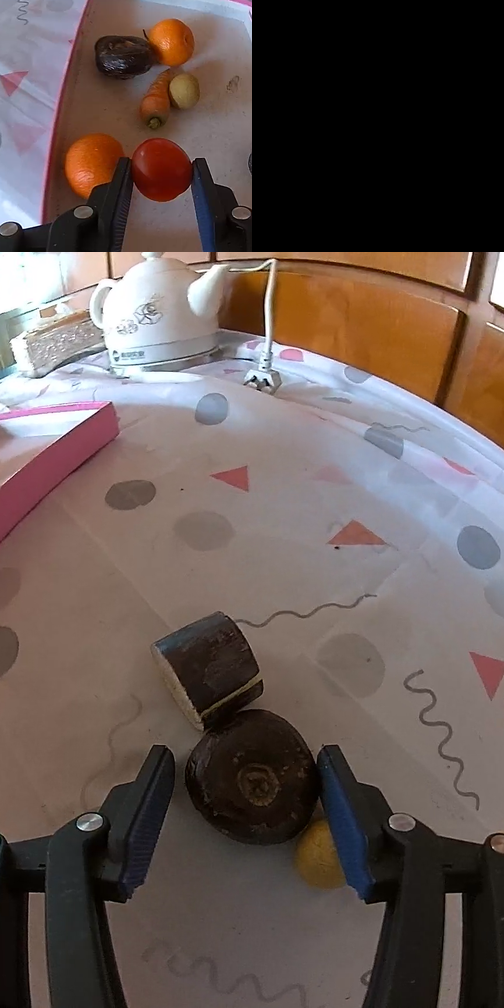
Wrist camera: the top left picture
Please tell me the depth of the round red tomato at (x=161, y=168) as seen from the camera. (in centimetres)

About 10.3 centimetres

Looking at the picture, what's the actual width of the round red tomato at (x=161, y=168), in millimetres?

About 27 millimetres

